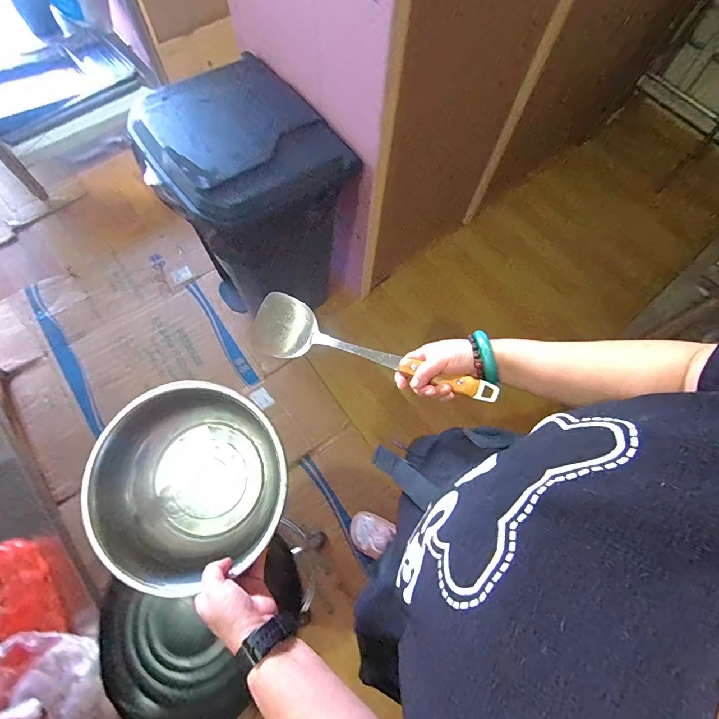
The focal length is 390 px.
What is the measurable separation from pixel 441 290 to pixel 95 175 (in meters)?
1.540

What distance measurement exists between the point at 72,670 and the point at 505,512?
1.100 meters

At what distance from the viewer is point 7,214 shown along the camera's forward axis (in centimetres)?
156.4

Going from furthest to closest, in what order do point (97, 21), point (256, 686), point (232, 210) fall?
point (97, 21)
point (232, 210)
point (256, 686)

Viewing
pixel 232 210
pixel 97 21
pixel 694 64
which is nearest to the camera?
pixel 232 210

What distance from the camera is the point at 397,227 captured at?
1553 mm

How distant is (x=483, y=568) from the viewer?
0.797 ft

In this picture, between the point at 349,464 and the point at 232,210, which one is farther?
the point at 349,464

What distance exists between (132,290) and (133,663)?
1.253m

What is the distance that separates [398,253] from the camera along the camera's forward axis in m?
1.558

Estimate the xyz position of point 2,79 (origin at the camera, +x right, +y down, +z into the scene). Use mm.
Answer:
(-1415, -1108, 1559)

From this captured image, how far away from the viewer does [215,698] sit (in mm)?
596

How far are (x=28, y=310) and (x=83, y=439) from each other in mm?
501

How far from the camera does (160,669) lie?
0.590m

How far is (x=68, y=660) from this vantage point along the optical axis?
0.864 m

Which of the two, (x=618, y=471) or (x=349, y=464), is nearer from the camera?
(x=618, y=471)

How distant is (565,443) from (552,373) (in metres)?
0.178

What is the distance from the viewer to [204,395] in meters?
0.476

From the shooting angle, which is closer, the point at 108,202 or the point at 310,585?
the point at 310,585

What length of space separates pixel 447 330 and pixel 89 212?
1555 mm

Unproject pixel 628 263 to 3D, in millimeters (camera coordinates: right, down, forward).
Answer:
(1036, -370, 1515)

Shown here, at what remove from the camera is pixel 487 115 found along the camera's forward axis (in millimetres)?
1291

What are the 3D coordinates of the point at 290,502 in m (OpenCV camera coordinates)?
(-0.217, 0.446, 1.230)
